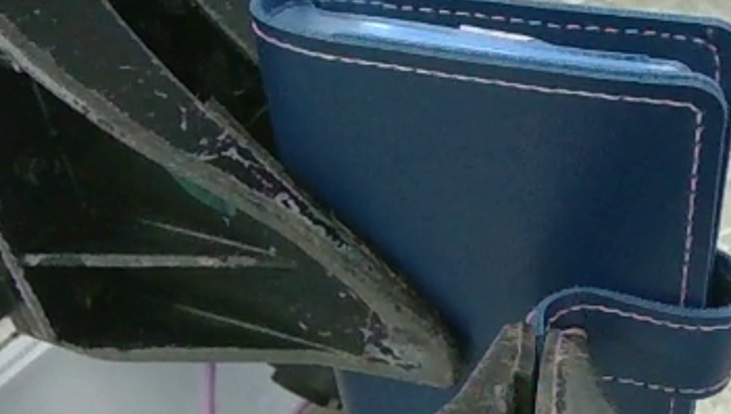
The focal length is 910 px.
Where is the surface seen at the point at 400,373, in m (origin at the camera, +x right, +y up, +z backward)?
(0.007, -0.031, -0.172)

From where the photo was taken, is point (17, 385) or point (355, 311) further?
point (17, 385)

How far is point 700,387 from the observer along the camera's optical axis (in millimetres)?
141

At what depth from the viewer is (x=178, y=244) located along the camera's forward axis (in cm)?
17.5

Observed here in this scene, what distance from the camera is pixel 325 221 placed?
16.0cm

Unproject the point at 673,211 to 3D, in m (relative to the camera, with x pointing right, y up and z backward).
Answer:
(0.045, 0.000, -0.127)

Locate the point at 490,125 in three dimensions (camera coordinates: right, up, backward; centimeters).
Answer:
(1.9, 1.2, -13.3)

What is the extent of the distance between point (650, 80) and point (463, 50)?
27mm

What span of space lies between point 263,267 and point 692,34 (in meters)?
0.086

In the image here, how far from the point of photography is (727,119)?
11.9cm

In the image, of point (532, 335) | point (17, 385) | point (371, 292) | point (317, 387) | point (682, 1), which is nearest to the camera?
point (532, 335)

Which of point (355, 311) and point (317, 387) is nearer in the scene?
point (355, 311)

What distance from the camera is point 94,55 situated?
153 mm

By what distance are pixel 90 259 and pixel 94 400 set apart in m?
0.646

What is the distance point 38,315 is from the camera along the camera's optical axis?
0.185 metres

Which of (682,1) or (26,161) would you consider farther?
(682,1)

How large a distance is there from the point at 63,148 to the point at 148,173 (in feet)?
0.052

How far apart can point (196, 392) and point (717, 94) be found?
651 mm

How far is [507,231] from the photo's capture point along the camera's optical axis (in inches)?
5.67

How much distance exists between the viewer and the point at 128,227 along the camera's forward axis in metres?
0.180

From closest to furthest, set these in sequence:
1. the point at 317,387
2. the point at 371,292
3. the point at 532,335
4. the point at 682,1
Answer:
the point at 532,335, the point at 371,292, the point at 317,387, the point at 682,1

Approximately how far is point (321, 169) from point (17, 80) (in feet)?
0.173

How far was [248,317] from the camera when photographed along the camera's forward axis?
0.184 metres
